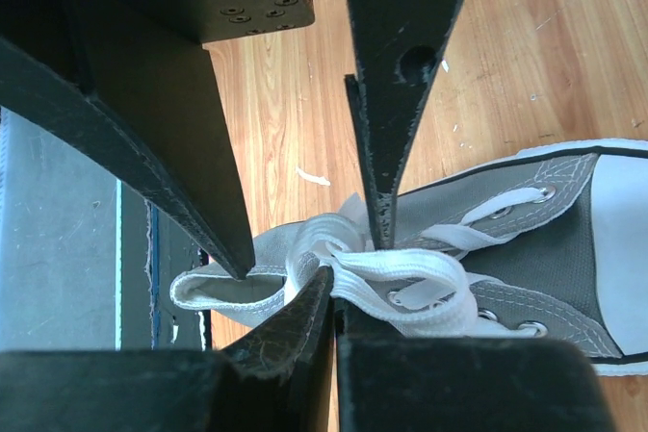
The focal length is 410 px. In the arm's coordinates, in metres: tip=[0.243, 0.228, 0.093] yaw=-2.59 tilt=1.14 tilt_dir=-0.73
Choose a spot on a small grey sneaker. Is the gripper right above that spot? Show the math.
Small grey sneaker: pixel (585, 242)
Going straight down, the gripper lands at: (425, 286)
Gap right in the picture ~ 0.079 m
Gap up in the picture ~ 0.011 m
Picture right, in the arm's axes = (cos(yaw), sin(yaw)) = (cos(-2.59), sin(-2.59)) = (-0.852, -0.524)
Picture up, in the arm's axes = (-sin(yaw), cos(yaw)) = (0.524, -0.852)
Move = gap right * picture right + gap up * picture up = 0.079 * (-0.852, -0.524) + 0.011 * (0.524, -0.852) = (-0.062, -0.051) m
New position = tip + move = (0.243, 0.228) + (-0.062, -0.051) = (0.181, 0.177) m
Distance to move = sqrt((-0.062)**2 + (-0.051)**2) = 0.080 m
Lined up (within 0.02 m)? 0.080 >= 0.02, so no
